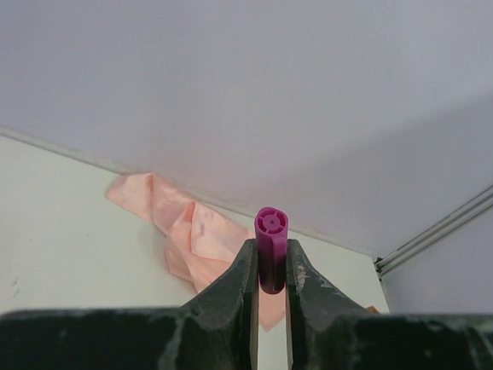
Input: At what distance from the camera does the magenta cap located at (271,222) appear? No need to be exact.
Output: 120 mm
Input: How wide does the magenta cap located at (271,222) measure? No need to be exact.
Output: 11 mm
